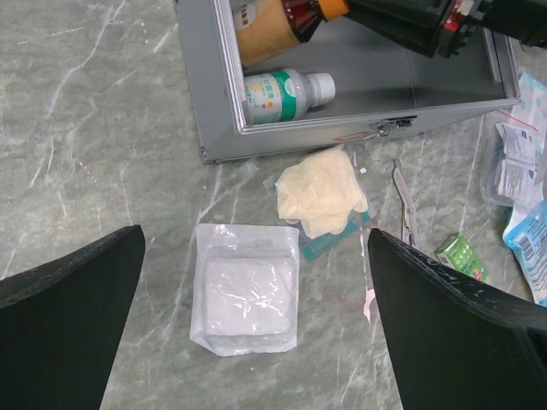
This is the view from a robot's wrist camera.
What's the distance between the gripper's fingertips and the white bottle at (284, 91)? approx 20.9 cm
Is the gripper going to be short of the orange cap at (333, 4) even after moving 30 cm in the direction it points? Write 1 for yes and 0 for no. 0
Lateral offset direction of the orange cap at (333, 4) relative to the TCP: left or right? My answer: right.
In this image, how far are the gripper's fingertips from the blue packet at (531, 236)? I estimate 44.8 cm.
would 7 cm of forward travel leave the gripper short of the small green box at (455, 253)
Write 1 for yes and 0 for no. 1
